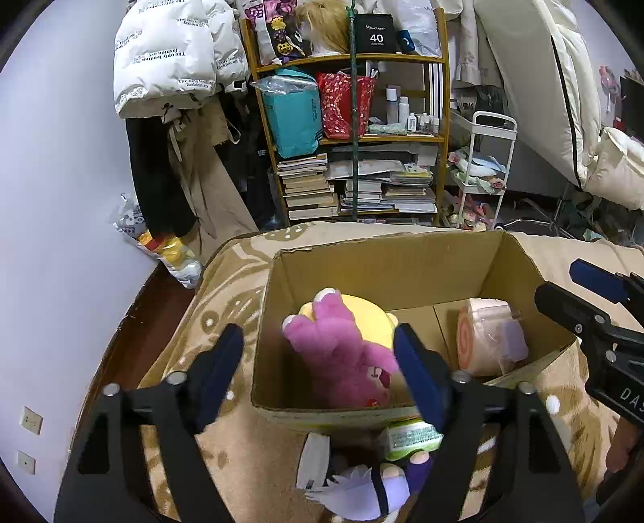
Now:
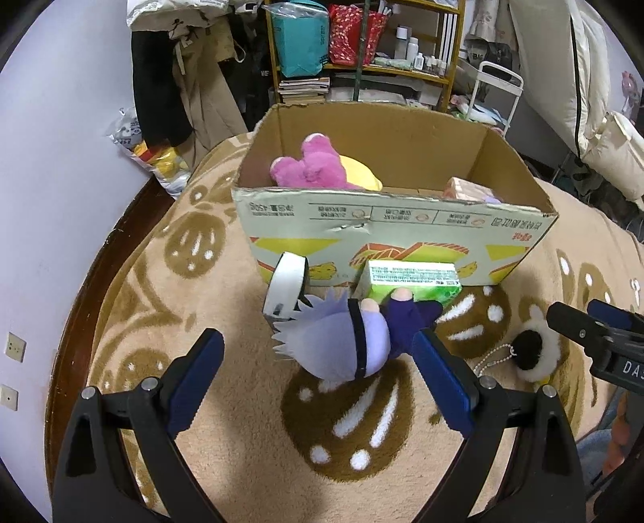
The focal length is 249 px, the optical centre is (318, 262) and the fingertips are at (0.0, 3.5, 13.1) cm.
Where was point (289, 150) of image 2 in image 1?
[300, 296]
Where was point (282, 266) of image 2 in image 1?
[309, 446]
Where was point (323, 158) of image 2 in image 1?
[337, 328]
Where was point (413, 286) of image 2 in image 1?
[430, 444]
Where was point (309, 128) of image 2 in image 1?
[318, 272]
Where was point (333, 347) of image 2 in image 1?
[359, 506]
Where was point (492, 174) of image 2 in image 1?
[506, 286]
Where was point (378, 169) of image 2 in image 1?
[392, 298]
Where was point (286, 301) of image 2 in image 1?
[316, 477]
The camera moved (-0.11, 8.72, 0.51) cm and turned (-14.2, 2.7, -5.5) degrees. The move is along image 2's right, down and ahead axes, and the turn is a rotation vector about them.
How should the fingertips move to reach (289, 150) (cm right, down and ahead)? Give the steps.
Same point in image 1: (300, 296)
Lens distortion: too large to triangulate
Depth by eye: about 24.8 cm
Right of the camera: about -3.1 cm
Down from the camera: about -12.1 cm
Offset = (right, down, depth) - fingertips = (-3.1, -12.1, 24.8) - (0.0, 3.5, 13.1) = (-3.1, -15.6, 11.7) cm
Is that point where the fingertips would close? no
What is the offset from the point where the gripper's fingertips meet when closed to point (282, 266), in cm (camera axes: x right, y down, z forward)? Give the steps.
Same point in image 1: (309, 446)
Lens distortion: too large to triangulate
Depth by eye: about 15.9 cm
Right of the camera = (x - centre x) * depth / focal length = (282 - 318) * 15.9 / 249 = -2.3 cm
Down from the camera = (y - centre y) * depth / focal length = (266 - 262) * 15.9 / 249 = 0.3 cm
Offset = (right, down, depth) - fingertips = (-2.3, 0.3, 15.9) - (0.0, 3.5, 13.1) = (-2.3, -3.2, 2.8) cm
Is that point where the fingertips would close? no
